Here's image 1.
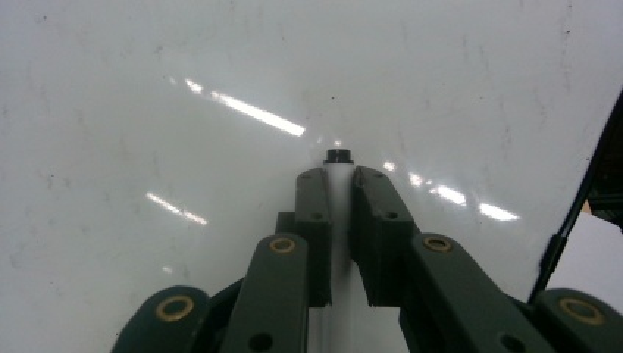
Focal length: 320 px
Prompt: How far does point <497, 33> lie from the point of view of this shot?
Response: 11.2 cm.

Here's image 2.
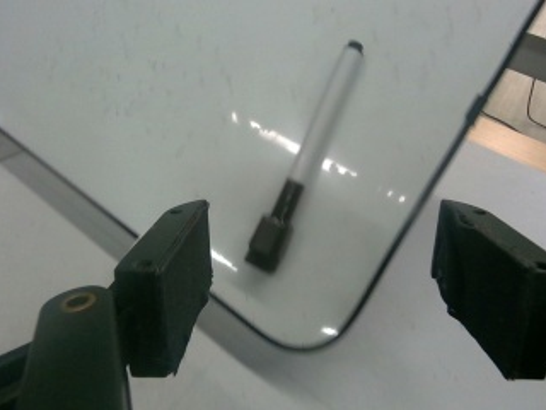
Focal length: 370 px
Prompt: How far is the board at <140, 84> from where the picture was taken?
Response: 23.1 cm.

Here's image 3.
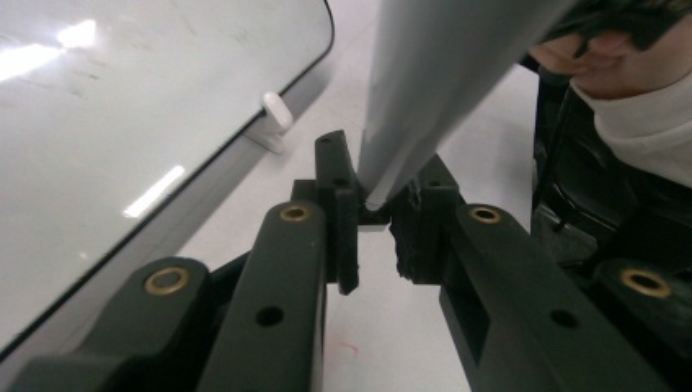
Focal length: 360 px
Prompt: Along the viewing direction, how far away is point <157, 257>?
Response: 16.6 cm.

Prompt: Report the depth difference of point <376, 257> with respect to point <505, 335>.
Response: 15.0 cm.

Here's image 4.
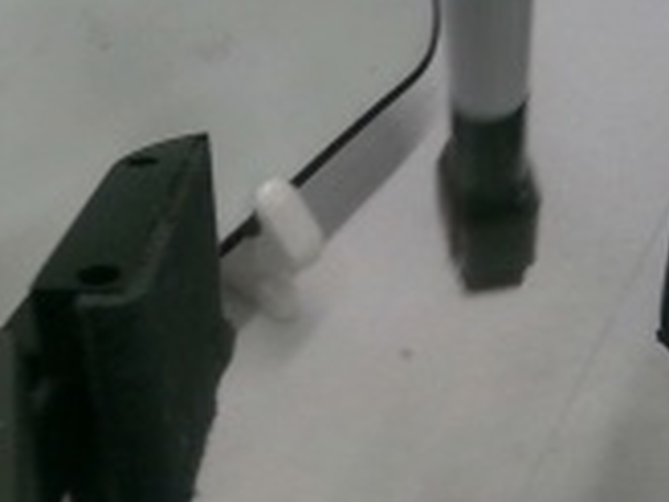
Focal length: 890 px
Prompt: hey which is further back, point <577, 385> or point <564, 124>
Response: Point <564, 124>.

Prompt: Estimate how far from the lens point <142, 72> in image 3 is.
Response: 15.0 cm.

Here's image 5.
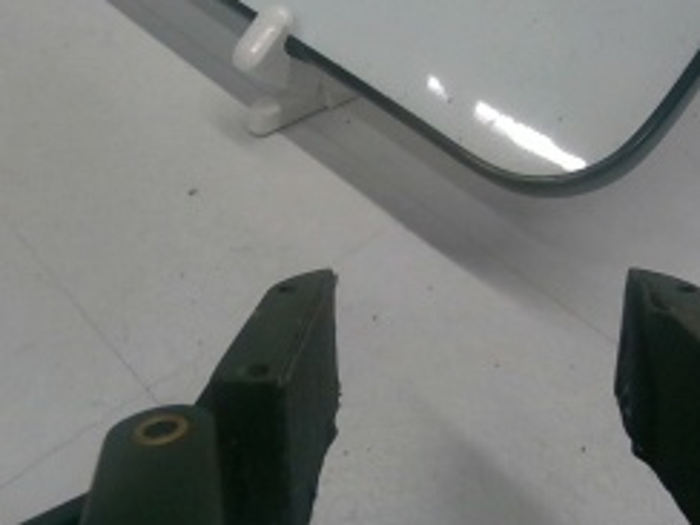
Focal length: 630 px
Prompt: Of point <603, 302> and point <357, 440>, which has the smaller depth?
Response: Point <357, 440>.

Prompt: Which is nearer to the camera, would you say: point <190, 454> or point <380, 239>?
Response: Point <190, 454>.

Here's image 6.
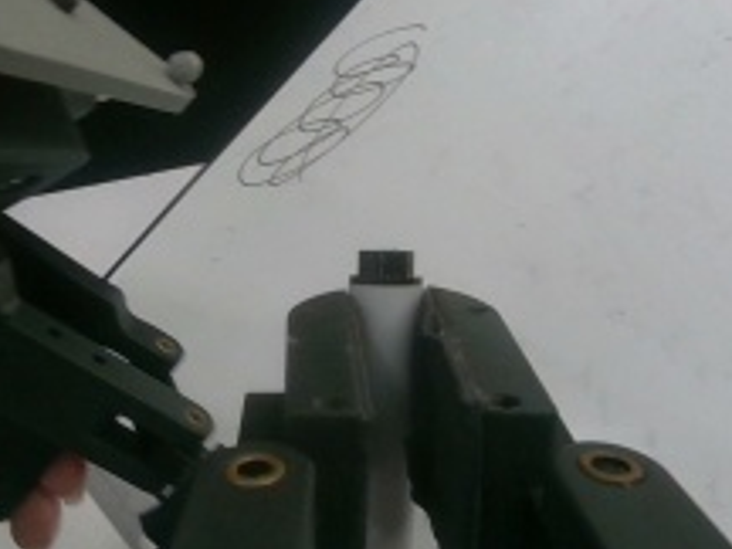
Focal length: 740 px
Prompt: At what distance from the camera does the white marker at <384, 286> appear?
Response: 11.5 cm.

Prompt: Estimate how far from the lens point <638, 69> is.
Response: 28.5 cm.

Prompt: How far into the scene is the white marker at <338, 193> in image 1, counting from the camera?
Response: 9.2 cm.

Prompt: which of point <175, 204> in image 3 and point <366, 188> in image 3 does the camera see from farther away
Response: Point <175, 204> in image 3.

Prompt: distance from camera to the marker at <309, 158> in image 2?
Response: 18.6 cm.

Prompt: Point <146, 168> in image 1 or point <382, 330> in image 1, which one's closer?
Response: Point <382, 330> in image 1.

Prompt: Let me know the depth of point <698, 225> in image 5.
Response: 18.1 cm.

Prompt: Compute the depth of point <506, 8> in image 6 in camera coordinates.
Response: 32.6 cm.

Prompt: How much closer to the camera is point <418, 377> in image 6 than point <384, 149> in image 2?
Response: 6.9 cm.

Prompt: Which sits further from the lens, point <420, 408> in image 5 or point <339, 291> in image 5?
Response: Point <339, 291> in image 5.

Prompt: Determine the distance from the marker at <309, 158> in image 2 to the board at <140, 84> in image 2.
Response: 12.0 cm.

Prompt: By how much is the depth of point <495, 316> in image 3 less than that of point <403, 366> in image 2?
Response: 14.3 cm.

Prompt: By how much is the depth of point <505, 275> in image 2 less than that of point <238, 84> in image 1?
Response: 4.5 cm.

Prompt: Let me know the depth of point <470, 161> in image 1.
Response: 11.0 cm.

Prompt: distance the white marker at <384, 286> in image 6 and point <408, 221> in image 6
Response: 17.2 cm.

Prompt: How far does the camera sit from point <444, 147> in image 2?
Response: 16.7 cm.

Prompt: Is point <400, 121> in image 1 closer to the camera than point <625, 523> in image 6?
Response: No.

